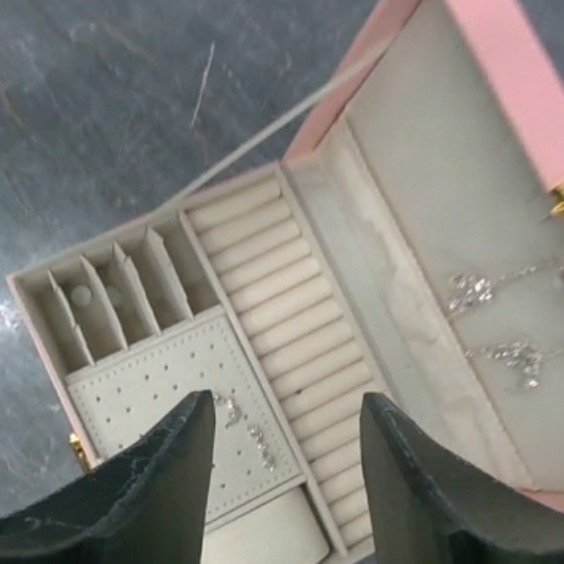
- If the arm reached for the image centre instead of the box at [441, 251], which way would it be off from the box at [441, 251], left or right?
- Left
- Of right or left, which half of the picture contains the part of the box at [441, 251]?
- Right
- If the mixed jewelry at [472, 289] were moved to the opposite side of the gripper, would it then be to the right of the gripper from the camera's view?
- No
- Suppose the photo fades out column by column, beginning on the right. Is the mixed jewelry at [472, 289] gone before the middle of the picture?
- Yes
